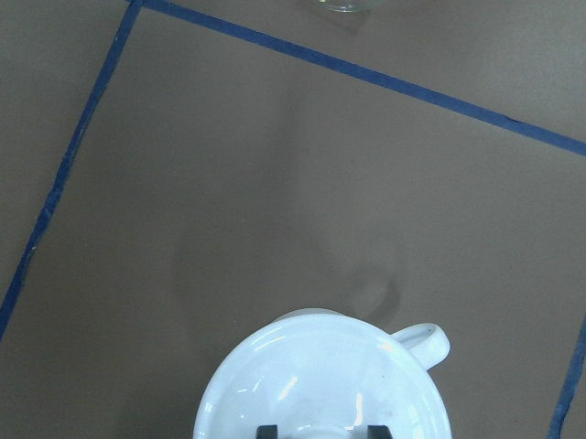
The camera's distance to pixel (x=29, y=251) is greater than its distance to pixel (x=410, y=380) by 13.6 centimeters.
The estimated depth of pixel (x=460, y=78) from the camera is 31.8 centimeters.
In the depth comparison of pixel (x=289, y=418) and pixel (x=306, y=174), the closer one is pixel (x=289, y=418).
In camera coordinates, pixel (x=272, y=92) has a depth of 32.2 centimeters.
